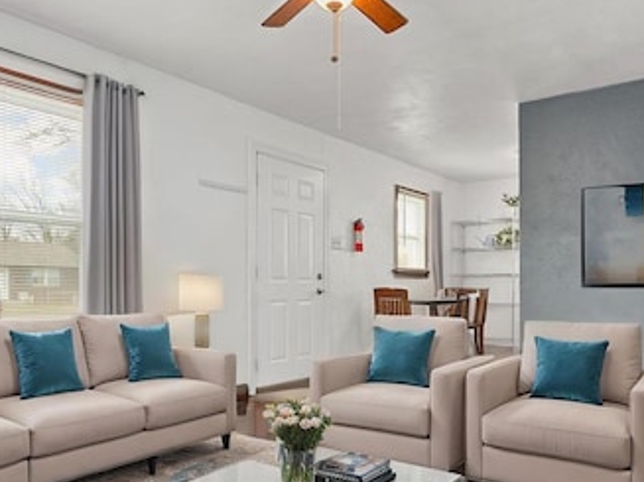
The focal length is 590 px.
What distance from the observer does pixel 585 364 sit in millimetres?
2918

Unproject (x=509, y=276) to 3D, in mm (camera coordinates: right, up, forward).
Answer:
(2914, -564, 9035)

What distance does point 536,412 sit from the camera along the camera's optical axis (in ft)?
8.95

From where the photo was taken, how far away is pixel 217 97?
5.36 meters

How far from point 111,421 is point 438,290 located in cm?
649

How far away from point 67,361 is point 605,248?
13.7 ft

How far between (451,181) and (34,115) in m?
6.61

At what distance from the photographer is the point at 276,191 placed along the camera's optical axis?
19.6 ft

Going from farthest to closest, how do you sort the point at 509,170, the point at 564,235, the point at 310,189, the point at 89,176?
the point at 509,170 → the point at 310,189 → the point at 564,235 → the point at 89,176

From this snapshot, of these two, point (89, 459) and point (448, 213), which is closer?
point (89, 459)

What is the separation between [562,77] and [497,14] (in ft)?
4.57

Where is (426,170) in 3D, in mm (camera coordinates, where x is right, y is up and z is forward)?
(1531, 1002, 8609)

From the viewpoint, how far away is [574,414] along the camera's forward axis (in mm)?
2659

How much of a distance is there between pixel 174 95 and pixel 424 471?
381cm

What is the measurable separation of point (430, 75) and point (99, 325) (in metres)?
3.13

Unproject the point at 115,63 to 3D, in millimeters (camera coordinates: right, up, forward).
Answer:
(-1513, 1294, 4585)

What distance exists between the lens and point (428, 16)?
12.4ft

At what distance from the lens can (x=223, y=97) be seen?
541 cm

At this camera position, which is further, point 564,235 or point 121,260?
point 564,235

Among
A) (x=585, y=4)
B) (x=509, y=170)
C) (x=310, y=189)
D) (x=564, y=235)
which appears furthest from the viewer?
(x=509, y=170)

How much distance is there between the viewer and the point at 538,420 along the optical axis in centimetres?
265

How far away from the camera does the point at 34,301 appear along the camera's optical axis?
4.04 m

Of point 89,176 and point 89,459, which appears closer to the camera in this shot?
point 89,459
